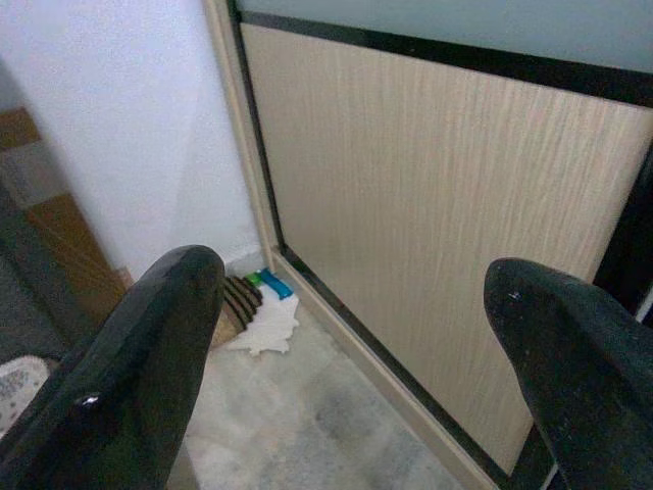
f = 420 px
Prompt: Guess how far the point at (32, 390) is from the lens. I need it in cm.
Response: 51.6

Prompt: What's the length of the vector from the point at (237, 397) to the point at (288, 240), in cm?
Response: 38.5

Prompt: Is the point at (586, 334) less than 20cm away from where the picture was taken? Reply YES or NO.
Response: YES

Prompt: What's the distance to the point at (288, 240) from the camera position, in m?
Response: 1.048

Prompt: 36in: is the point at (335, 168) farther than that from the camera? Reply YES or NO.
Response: NO

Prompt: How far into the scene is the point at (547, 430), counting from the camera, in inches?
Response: 3.1

